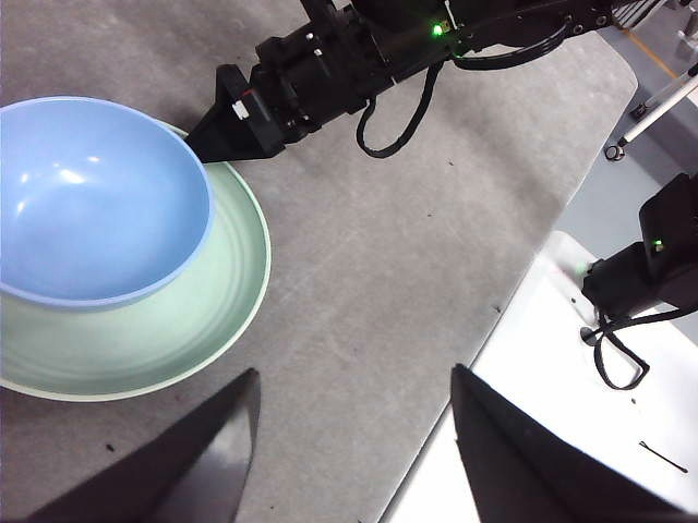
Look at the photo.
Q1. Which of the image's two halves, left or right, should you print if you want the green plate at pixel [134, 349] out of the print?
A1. right

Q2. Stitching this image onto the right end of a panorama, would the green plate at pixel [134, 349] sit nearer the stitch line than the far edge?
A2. yes

